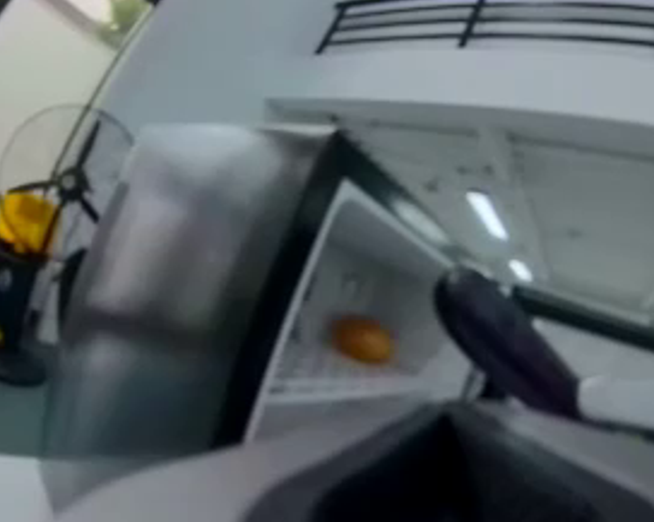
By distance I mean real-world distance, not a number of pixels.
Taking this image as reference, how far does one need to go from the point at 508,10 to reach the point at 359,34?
138.6 centimetres

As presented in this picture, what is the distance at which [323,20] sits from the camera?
10.405 ft

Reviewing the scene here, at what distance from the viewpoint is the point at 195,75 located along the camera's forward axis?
104.22 inches

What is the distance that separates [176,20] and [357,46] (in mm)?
1498

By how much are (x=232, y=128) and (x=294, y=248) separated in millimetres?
133

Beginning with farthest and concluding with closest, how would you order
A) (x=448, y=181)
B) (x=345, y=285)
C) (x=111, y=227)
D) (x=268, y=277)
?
(x=448, y=181), (x=345, y=285), (x=111, y=227), (x=268, y=277)

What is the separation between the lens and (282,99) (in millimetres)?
3030

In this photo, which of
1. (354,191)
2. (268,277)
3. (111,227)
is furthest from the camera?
(111,227)

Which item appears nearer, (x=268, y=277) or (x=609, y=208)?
(x=268, y=277)

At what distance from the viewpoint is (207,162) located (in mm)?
286

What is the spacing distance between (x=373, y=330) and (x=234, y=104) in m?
2.908

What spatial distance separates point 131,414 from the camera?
0.261m

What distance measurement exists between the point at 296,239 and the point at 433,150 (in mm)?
3305

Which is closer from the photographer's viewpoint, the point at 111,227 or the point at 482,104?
the point at 111,227

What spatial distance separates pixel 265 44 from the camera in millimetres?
2918

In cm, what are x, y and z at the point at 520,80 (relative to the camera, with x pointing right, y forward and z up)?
(107.8, 172.6, 106.1)

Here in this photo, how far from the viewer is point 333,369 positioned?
430mm

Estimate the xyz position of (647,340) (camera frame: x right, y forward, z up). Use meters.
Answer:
(0.453, 0.388, -0.133)

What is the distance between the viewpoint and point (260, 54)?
9.586 ft

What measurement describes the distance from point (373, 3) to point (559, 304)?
141.91 inches

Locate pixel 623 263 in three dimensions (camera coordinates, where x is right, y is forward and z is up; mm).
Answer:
(3545, 3417, -114)

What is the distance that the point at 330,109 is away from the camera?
2.825m

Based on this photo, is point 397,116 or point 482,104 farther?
point 397,116
